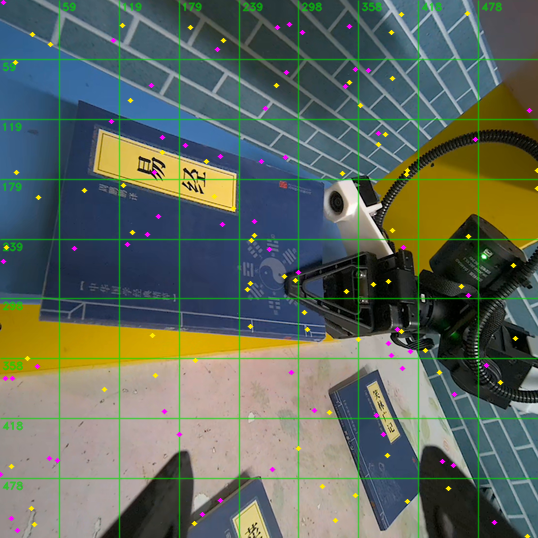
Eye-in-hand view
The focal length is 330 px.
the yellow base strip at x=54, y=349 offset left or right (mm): left by 214
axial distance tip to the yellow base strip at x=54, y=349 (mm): 166
